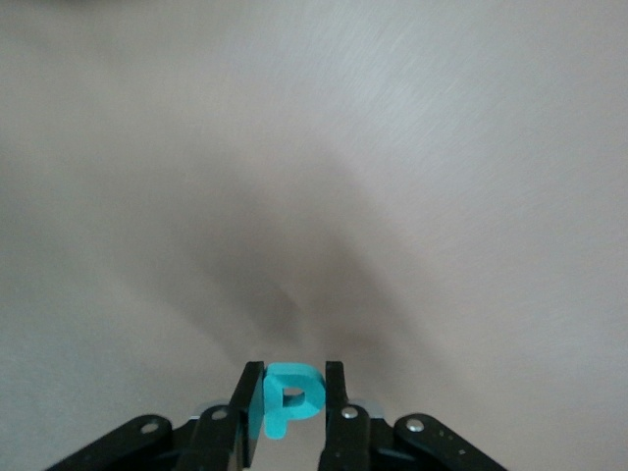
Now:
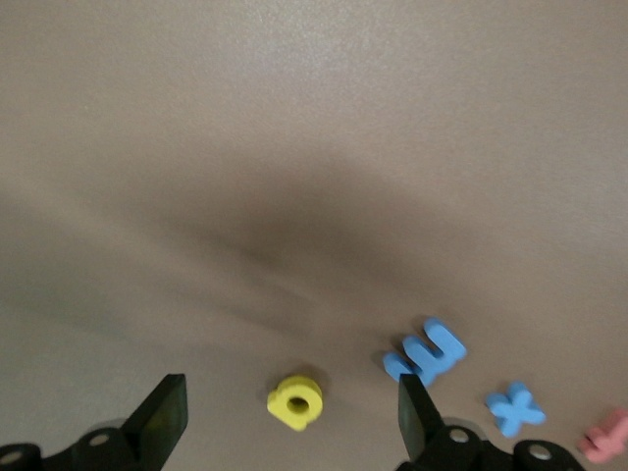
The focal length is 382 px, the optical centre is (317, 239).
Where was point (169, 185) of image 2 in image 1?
[333, 266]
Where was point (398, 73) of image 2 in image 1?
[574, 260]
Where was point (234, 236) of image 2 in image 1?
[365, 332]
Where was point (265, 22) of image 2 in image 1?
[488, 175]
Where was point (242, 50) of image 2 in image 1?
[457, 188]
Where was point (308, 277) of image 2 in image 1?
[411, 392]
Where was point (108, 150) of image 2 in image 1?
[297, 215]
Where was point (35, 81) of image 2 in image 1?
[268, 136]
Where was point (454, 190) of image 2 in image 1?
[572, 372]
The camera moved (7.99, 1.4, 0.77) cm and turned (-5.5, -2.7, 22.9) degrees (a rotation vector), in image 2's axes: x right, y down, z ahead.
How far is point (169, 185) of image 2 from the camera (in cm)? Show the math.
Match in image 1: (333, 266)
Lens distortion: small
Without the rotation = (333, 266) rotated by (5.5, 2.7, -22.9) degrees = (353, 218)
Disparity in x = 353 - 169 = 184 px
Pixels from centre = 353 - 317 = 36 px
Depth = (focal length * move right - pixels from centre * move ahead) / disparity = (382 * 7.99 - 36 * 0.77) / 184 = (3052.18 - 27.72) / 184 = 3024.46 / 184 = 16.4 cm
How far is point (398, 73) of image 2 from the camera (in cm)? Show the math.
Match in image 1: (574, 260)
Lens distortion: small
Without the rotation = (574, 260) rotated by (5.5, 2.7, -22.9) degrees = (584, 114)
Disparity in x = 584 - 398 = 186 px
Pixels from centre = 584 - 317 = 267 px
Depth = (focal length * move right - pixels from centre * move ahead) / disparity = (382 * 7.99 - 267 * 0.77) / 186 = (3052.18 - 205.59) / 186 = 2846.59 / 186 = 15.3 cm
